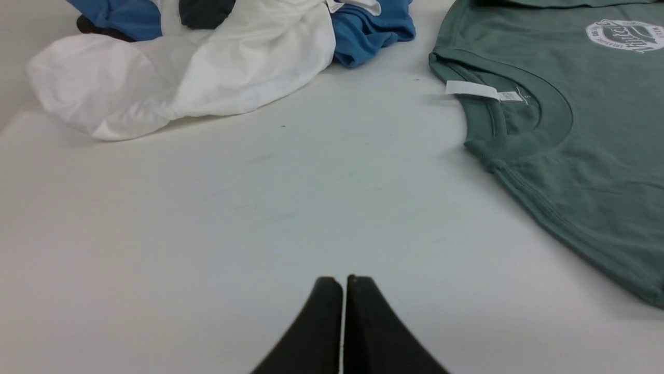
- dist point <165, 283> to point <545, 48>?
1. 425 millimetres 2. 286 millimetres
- 1
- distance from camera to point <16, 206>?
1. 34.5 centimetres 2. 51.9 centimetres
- 1
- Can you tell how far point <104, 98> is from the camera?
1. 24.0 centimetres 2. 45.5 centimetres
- 2
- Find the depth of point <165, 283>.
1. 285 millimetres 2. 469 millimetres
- 1
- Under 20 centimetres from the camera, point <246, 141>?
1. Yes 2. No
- 2
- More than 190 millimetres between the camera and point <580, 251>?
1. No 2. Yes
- 2
